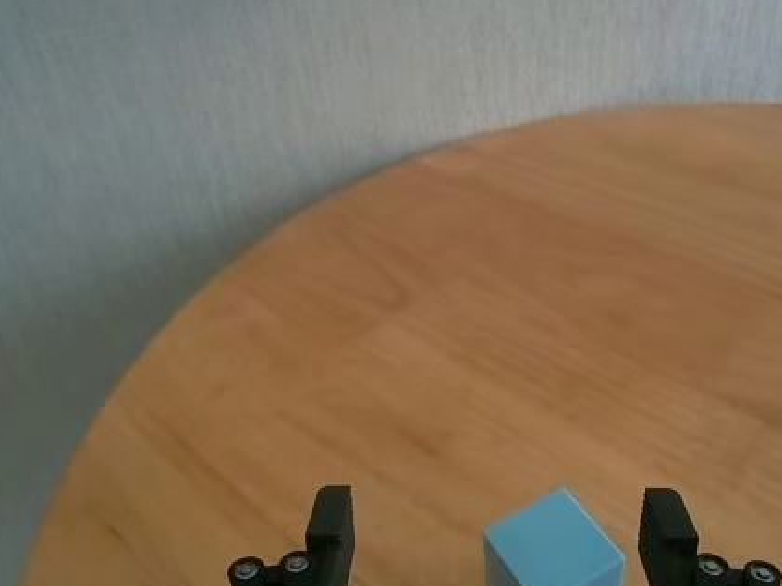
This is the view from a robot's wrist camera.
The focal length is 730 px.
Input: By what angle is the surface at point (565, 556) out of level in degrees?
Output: 1°
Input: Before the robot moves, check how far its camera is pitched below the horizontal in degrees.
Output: 37°
